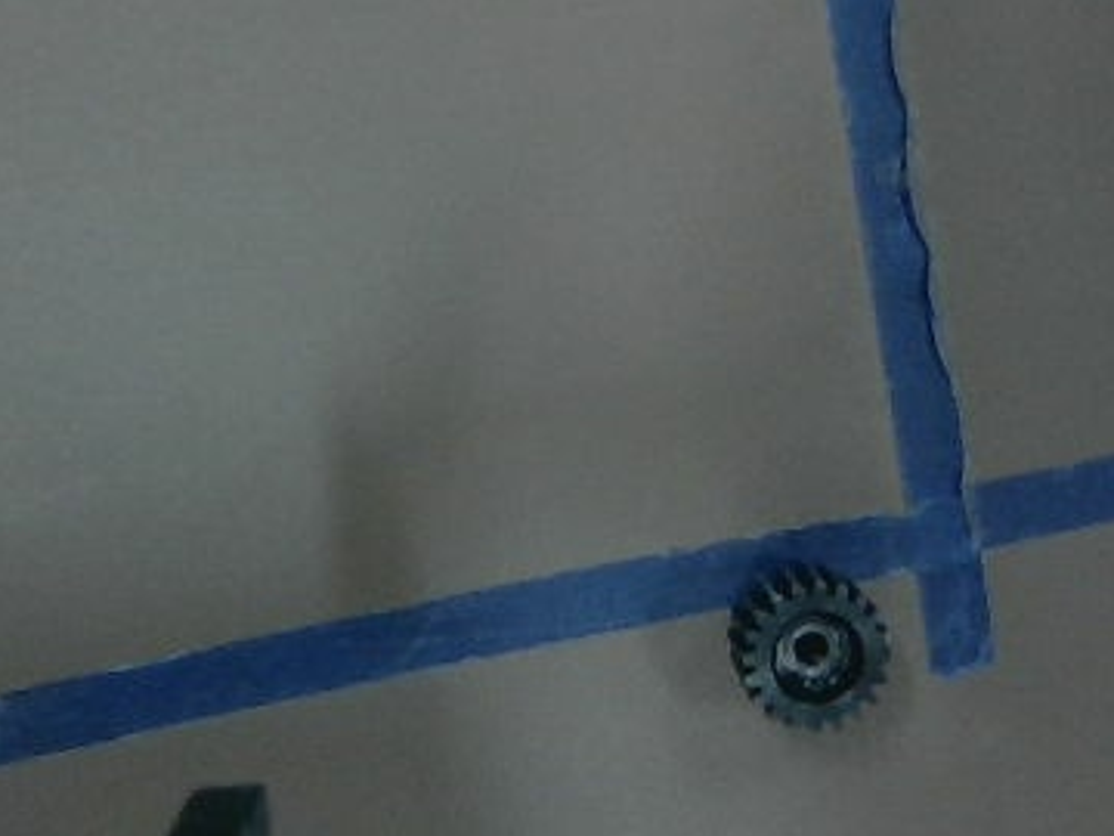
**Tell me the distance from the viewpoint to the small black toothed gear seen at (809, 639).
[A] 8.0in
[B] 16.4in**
[A] 8.0in

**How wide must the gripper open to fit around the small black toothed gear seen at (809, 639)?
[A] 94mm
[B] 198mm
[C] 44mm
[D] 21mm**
[D] 21mm

